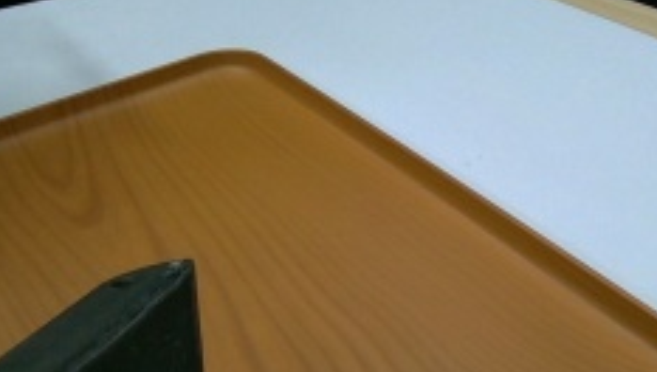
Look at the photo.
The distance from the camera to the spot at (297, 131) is 36.5cm.
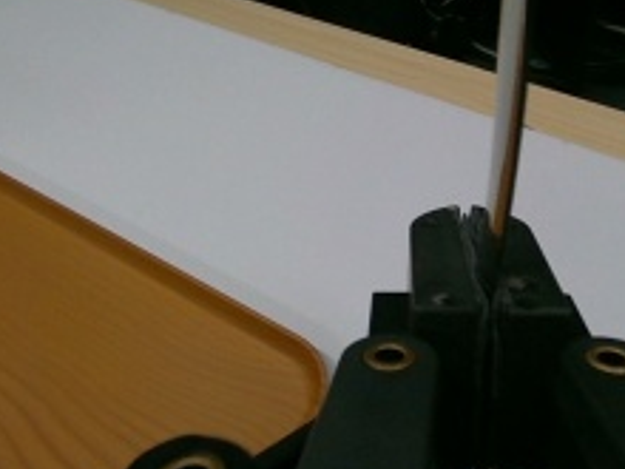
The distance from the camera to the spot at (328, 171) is 41.1cm.
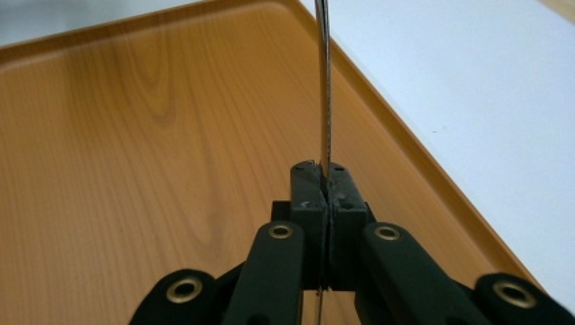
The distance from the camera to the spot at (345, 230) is 7.6cm.
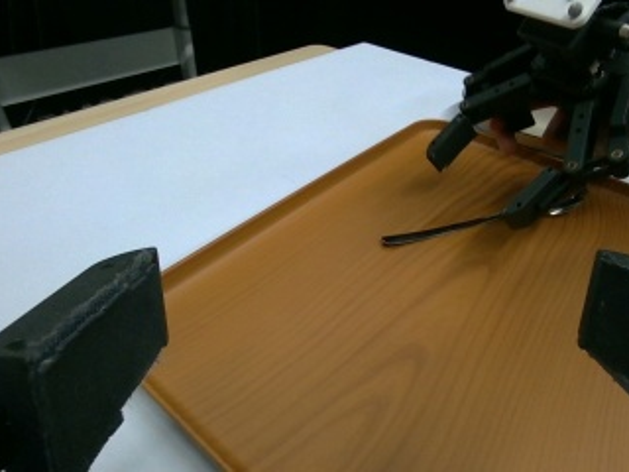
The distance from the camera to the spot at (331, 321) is 25.1cm.
